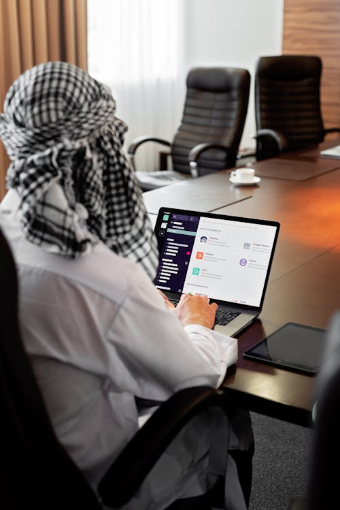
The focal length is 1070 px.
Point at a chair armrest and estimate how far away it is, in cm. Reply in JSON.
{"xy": [155, 442], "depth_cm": 237.7}
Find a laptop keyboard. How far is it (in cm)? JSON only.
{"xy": [219, 315], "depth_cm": 296.3}
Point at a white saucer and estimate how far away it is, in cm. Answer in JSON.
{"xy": [245, 184], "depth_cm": 481.9}
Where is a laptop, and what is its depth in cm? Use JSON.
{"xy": [216, 262], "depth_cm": 304.5}
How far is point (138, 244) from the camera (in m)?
2.513
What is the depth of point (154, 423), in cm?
241.8
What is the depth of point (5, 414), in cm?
217.5
